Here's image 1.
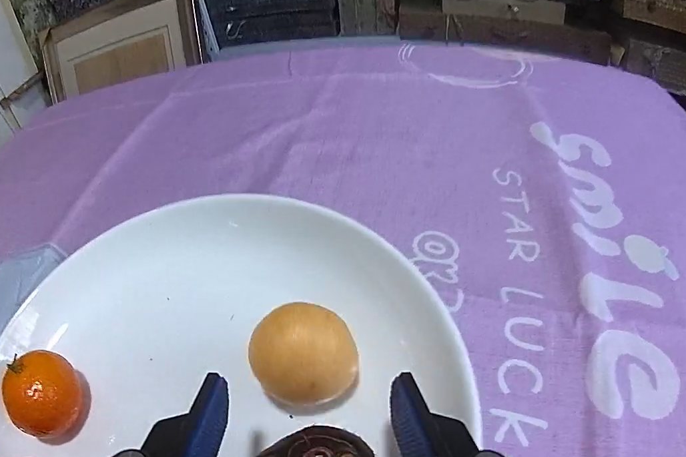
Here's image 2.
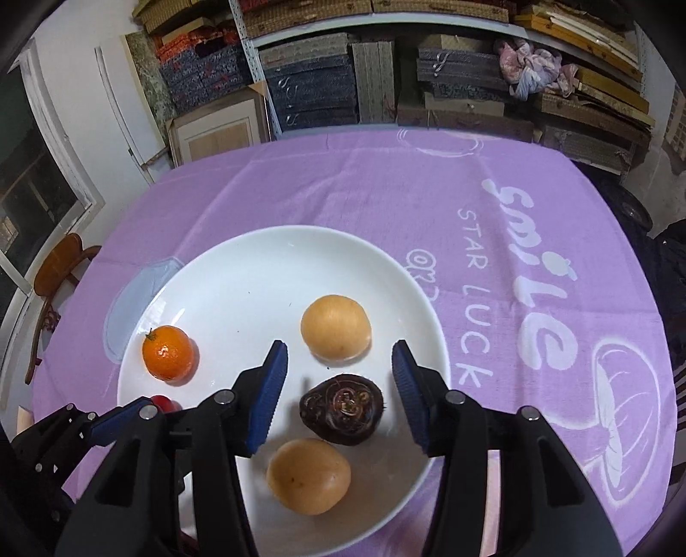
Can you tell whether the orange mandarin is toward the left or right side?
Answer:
left
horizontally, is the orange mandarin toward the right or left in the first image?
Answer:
left
